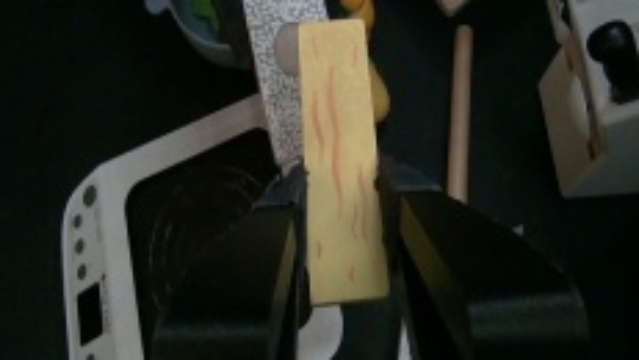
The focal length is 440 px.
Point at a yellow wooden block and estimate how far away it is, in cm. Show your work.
Pixel: (344, 225)
Edges: (305, 164), (377, 158)
Apparent size = √((377 - 305)² + (164 - 158)²) = 72 px
Physical size ≈ 2.3 cm
Distance from the camera = focal length · physical size / apparent size = 440 · 2.3 / 72 = 14.1 cm
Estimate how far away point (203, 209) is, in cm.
33.0
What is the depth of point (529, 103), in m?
0.37
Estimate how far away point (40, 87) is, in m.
0.43
